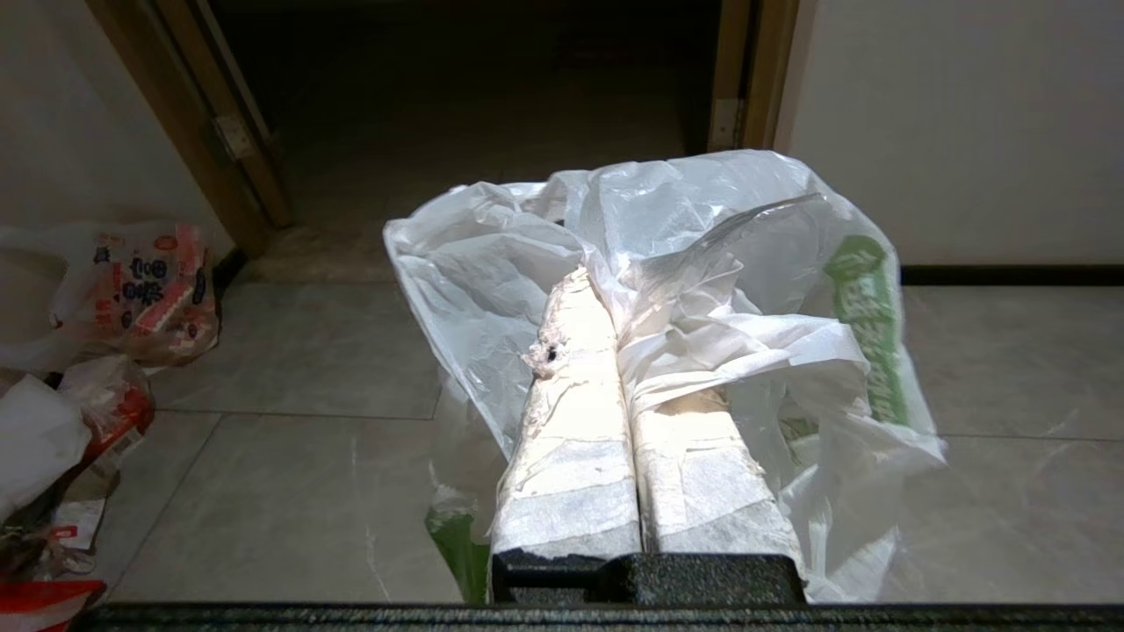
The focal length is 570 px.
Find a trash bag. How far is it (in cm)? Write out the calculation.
Position in the image: (134, 292)
Edge pixels: (102, 225), (109, 352)
Span in the image = √((109 - 102)² + (352 - 225)²) = 127 px
Actual span ≈ 24.5 cm
Depth = focal length · actual span / span in the image = 570 · 24.5 / 127 = 110.0 cm
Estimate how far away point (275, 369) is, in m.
1.12
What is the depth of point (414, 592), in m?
0.79
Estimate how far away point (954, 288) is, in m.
1.13
